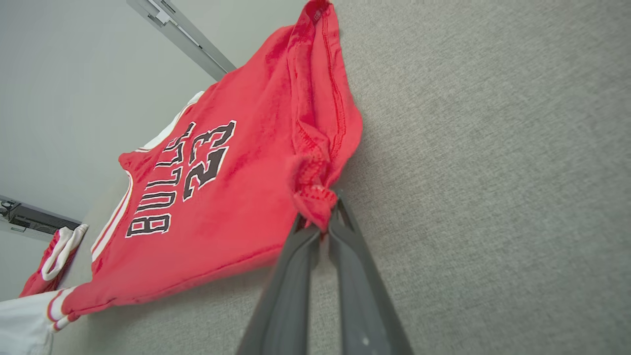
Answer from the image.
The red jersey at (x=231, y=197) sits 19.9 cm from the camera.
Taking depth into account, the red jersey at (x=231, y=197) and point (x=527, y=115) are 20.0 cm apart.
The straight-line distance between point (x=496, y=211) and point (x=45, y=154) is 121.9 cm.
